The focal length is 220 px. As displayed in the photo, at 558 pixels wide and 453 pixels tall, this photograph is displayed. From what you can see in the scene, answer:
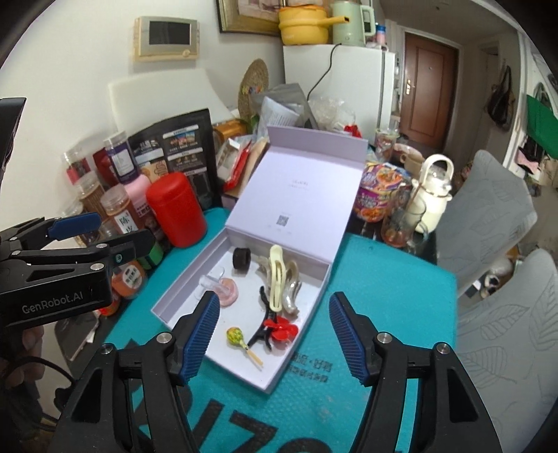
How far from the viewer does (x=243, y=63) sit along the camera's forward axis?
647 millimetres

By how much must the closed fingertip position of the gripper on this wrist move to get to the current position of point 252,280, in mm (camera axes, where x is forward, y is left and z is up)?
(266, 41, -44)

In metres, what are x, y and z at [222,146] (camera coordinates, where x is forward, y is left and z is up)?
(0.531, 0.140, 0.247)

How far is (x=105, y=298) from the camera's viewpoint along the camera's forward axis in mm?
72

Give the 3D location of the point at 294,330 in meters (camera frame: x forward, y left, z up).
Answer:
(0.300, -0.030, -0.139)

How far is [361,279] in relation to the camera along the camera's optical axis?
37.2cm

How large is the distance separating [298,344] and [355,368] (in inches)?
9.73

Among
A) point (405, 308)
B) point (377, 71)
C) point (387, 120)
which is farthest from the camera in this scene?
point (387, 120)

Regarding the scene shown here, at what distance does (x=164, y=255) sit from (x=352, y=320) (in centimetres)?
47.6

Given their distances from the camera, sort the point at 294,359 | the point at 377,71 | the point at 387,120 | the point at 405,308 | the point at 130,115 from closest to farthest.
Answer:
the point at 294,359
the point at 405,308
the point at 130,115
the point at 377,71
the point at 387,120

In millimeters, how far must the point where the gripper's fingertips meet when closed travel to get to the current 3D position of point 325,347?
230

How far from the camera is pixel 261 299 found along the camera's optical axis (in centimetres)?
36.6

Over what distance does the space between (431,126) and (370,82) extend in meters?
3.184

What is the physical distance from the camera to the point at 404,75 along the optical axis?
2.198m

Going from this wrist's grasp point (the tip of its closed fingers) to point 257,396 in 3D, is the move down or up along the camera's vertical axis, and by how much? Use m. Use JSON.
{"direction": "down", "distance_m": 0.195}

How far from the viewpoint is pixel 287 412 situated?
9.04 inches

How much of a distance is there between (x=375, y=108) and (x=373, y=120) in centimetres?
5.7

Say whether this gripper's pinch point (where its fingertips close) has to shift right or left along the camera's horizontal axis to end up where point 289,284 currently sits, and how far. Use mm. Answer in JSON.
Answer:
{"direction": "right", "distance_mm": 23}

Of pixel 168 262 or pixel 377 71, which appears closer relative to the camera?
pixel 168 262

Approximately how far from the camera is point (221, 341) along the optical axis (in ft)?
1.032

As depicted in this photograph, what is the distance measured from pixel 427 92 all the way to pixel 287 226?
3.838m

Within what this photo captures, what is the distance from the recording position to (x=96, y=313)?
34.4 cm

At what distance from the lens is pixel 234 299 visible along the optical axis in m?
0.363

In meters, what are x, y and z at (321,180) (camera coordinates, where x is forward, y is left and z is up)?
(0.403, -0.092, 0.112)

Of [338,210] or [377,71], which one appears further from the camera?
[377,71]

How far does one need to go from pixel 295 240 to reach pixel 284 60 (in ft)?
3.367
